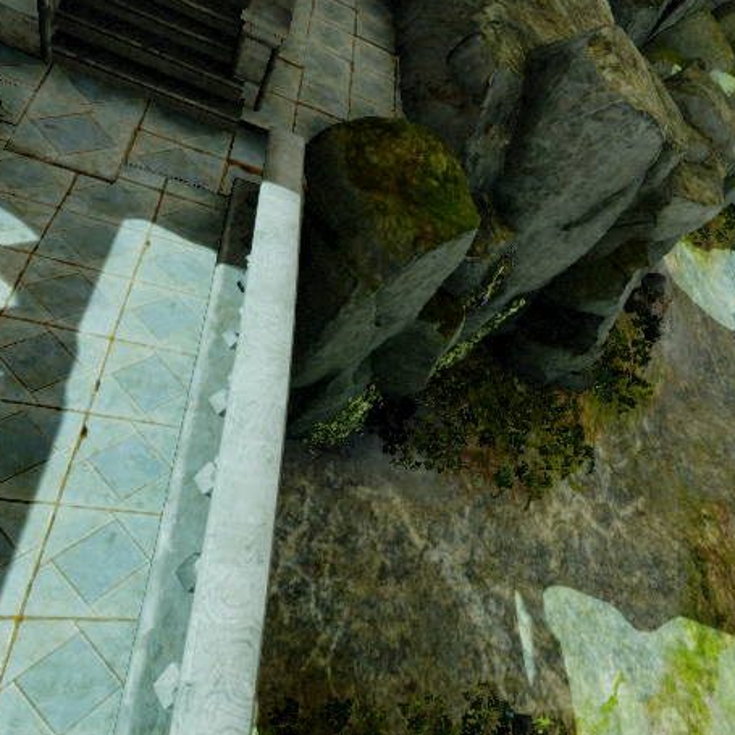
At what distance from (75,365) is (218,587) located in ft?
8.62

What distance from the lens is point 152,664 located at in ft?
11.8

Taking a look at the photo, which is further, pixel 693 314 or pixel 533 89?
pixel 693 314

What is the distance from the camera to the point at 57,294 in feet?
15.5

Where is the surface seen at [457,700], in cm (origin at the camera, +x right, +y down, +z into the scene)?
(188, 673, 1099)

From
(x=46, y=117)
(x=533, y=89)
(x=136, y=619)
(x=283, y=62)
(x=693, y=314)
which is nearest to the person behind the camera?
(x=136, y=619)

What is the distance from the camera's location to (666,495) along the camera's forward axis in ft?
54.5

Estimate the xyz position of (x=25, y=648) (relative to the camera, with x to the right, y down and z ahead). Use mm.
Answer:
(-2212, 1805, 3602)

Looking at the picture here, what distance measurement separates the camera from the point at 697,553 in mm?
15572

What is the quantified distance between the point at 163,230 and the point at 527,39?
836 centimetres

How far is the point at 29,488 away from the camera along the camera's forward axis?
156 inches

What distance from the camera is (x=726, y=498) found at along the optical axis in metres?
17.2

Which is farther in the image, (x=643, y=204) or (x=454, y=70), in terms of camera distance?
(x=643, y=204)

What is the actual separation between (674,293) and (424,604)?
1647cm

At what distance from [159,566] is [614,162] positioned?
8910 mm

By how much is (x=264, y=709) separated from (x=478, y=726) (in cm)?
437

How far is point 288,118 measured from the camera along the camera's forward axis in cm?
717

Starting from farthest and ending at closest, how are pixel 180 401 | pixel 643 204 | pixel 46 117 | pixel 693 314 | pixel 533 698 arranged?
pixel 693 314 → pixel 533 698 → pixel 643 204 → pixel 46 117 → pixel 180 401

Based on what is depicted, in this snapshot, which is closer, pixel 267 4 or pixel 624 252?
pixel 267 4

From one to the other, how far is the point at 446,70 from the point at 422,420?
8.03m

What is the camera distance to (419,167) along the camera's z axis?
6868 millimetres

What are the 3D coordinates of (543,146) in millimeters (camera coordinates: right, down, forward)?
(3007, -3783, 8416)

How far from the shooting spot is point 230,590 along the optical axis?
9.36 ft
